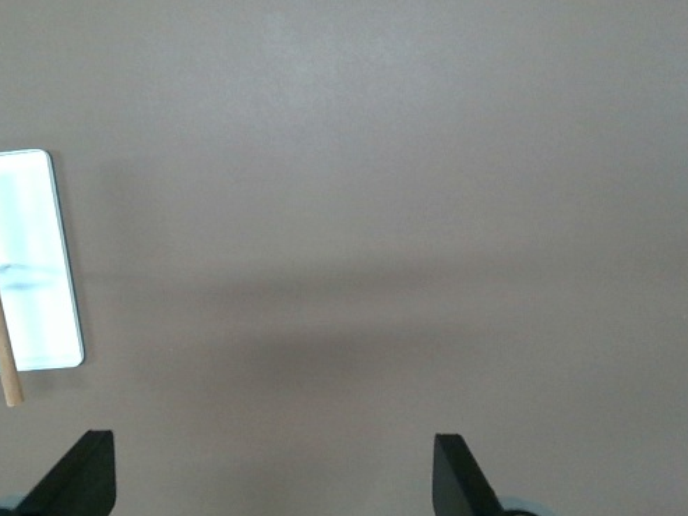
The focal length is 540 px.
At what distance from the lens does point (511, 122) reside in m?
0.549

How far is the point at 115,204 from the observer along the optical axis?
1.823ft

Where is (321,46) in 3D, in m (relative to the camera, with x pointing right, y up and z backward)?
(-0.022, 0.210, -0.529)

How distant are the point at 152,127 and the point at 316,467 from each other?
16.42 inches

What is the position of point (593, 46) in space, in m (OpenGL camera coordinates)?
(0.245, 0.208, -0.537)

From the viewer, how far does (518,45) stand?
0.534 meters

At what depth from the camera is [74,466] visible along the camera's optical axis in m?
0.125

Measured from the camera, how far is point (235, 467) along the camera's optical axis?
0.622 metres

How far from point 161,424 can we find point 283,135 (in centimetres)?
35.3

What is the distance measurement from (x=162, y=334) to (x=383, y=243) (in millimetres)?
260

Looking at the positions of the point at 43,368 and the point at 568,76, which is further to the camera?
the point at 43,368

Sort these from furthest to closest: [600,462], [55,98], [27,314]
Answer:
[600,462] → [27,314] → [55,98]

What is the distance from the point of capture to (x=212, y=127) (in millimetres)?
542

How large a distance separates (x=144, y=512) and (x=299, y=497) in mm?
185

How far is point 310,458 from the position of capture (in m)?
0.621

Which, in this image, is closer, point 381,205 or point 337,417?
point 381,205

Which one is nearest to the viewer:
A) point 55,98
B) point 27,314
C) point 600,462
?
point 55,98

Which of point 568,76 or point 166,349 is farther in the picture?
point 166,349

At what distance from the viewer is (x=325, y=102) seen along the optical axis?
1.773 feet

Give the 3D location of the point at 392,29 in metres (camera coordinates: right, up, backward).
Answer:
(0.048, 0.225, -0.528)

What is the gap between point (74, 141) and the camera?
0.541 m

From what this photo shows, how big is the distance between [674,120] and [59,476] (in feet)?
2.020

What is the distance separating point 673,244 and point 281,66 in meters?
0.445
